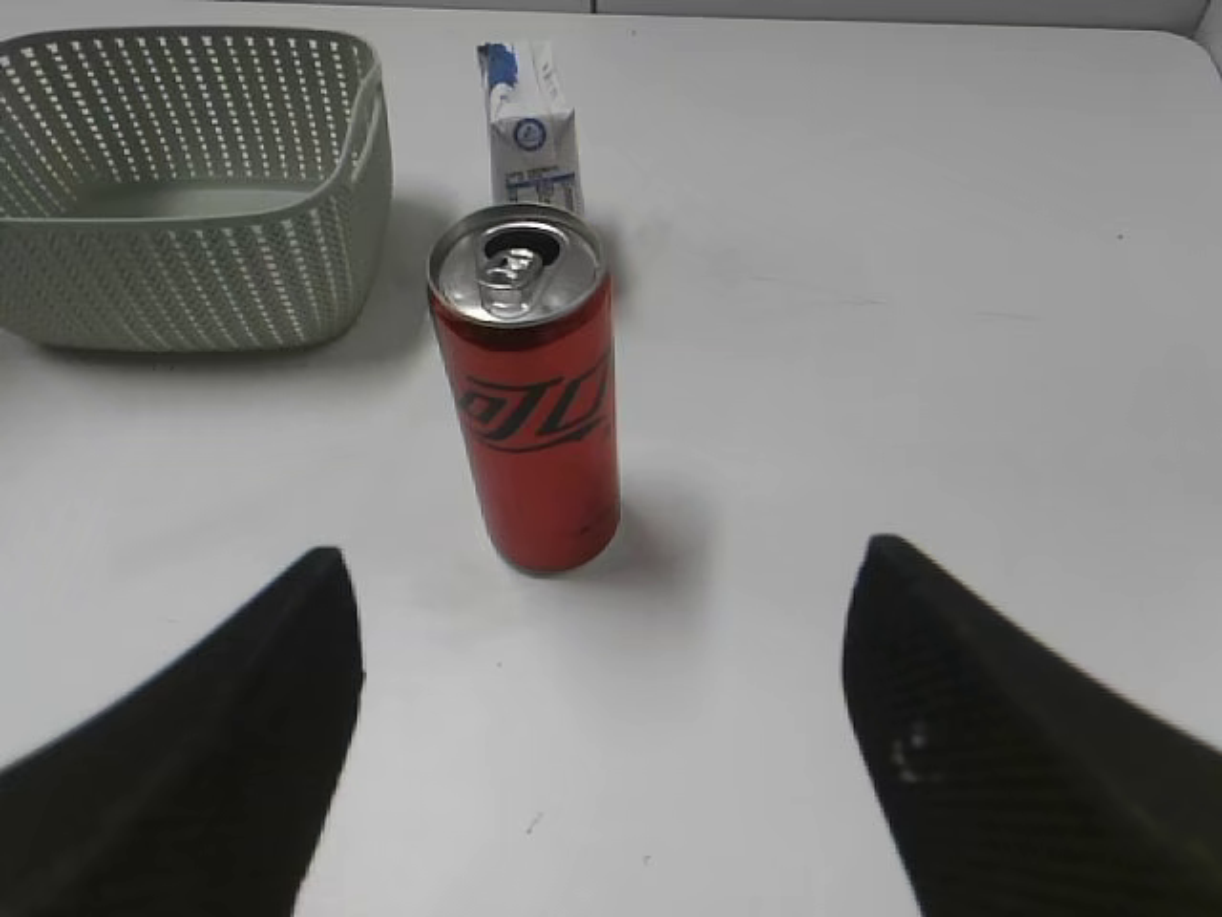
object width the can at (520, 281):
5 cm.
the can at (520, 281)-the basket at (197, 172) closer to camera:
The can.
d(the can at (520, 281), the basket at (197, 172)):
36 cm.
